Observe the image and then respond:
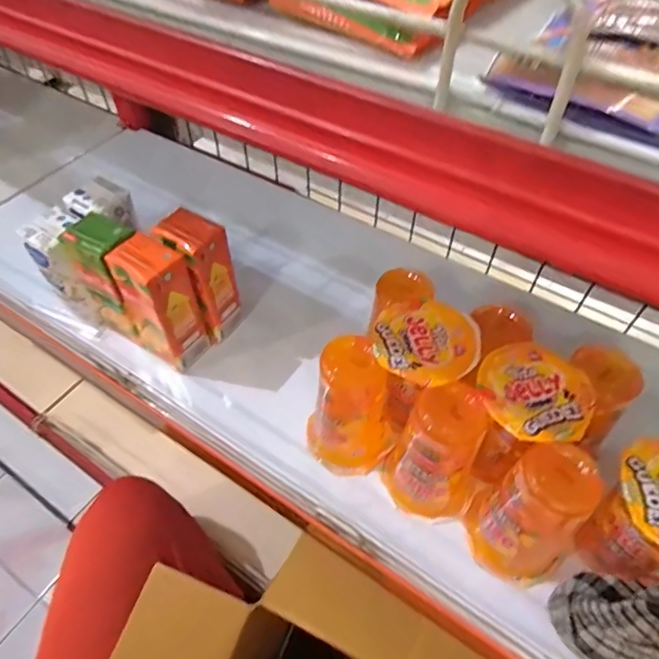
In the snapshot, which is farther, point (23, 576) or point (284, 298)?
point (23, 576)

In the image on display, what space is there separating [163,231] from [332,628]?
1.219ft

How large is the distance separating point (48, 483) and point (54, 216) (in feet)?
3.045

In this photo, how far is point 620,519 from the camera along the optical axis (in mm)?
307

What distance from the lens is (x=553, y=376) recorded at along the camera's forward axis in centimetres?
32.8

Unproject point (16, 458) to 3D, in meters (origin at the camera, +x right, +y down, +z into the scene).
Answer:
(-0.715, 0.296, 1.146)

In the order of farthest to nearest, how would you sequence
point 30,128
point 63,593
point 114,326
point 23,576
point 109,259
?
point 23,576 > point 30,128 > point 63,593 > point 114,326 > point 109,259

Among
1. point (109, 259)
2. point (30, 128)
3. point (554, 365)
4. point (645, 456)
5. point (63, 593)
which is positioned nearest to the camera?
point (645, 456)

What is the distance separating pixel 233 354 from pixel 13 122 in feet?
1.693

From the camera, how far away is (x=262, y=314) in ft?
1.656

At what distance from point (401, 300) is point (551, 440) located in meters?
0.138

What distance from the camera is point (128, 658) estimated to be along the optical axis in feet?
1.403

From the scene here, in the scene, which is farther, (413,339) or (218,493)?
(218,493)

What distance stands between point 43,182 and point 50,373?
682 mm

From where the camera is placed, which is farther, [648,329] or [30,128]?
[30,128]

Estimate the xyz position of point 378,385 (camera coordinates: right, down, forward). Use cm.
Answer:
(3.3, 3.8, 34.1)

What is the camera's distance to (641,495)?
11.05 inches

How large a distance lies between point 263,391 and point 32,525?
97.3 centimetres

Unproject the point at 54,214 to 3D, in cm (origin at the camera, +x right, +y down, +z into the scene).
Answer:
(-23.7, -9.9, 43.2)

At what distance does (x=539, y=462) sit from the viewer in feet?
0.976

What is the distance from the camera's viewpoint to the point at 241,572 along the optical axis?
24.30 inches

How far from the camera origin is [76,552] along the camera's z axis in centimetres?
55.5

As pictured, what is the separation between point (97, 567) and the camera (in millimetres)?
559
